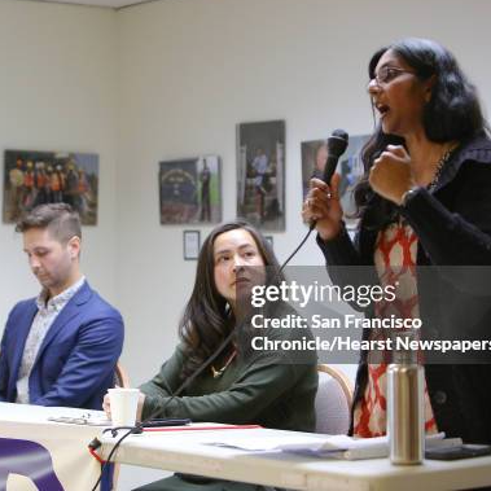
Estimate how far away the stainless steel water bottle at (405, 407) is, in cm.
190.3
